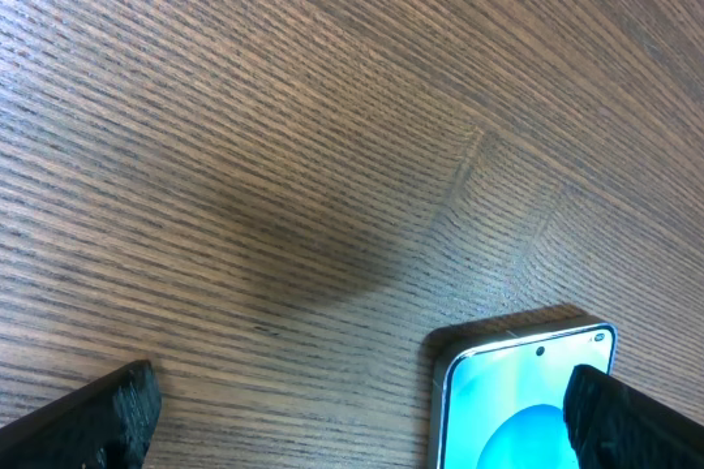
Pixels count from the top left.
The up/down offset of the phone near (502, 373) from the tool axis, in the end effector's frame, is 24 mm down.
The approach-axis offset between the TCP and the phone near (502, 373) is 28 mm.
